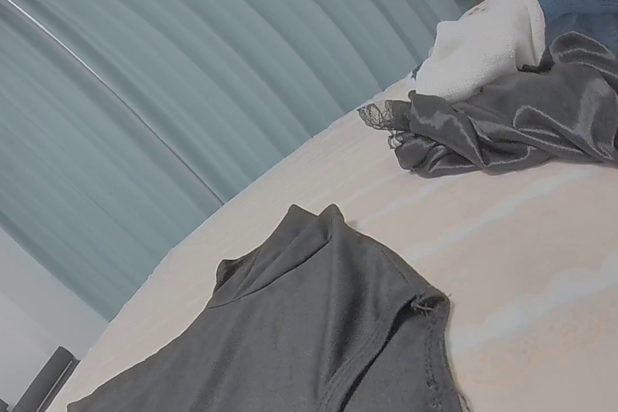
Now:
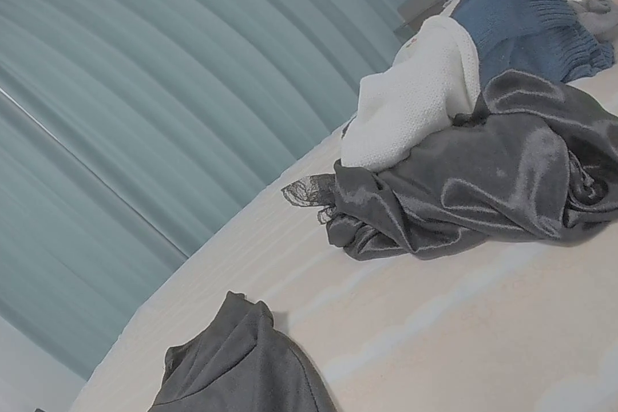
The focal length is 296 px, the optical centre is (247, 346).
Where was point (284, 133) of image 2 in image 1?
[334, 87]
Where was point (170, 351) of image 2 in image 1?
[223, 263]
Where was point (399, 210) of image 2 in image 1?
[472, 131]
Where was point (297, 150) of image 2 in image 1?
[346, 105]
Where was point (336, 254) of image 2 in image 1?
[403, 176]
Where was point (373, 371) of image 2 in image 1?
[454, 250]
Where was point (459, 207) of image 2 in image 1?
[529, 129]
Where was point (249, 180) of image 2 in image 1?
[295, 131]
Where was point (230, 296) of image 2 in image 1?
[294, 209]
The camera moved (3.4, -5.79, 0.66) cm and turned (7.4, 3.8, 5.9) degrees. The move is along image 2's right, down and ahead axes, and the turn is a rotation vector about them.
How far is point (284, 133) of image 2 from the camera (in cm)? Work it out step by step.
Same point in image 1: (334, 87)
Lens distortion: too large to triangulate
Depth by eye ~ 117.9 cm
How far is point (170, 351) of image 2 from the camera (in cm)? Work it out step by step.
Same point in image 1: (223, 263)
Lens distortion: small
Corrected for the turn = (223, 263) rotated by (-7.4, -3.8, -5.9) degrees = (198, 306)
Disparity in y = 306 - 351 = -45 px
Pixels from centre = 306 - 346 = -40 px
Depth = (focal length * move down - pixels from centre * move ahead) / disparity = (296 * (-5.79) - (-40) * 0.66) / (-45) = (-1713.84 - (-26.4)) / (-45) = -1687.44 / (-45) = 37.5 cm
